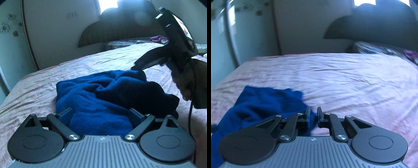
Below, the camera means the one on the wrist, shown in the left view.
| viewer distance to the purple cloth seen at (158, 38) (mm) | 959 |
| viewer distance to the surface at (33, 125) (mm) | 73 |
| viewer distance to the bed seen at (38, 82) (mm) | 402 |
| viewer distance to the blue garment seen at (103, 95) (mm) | 178 |
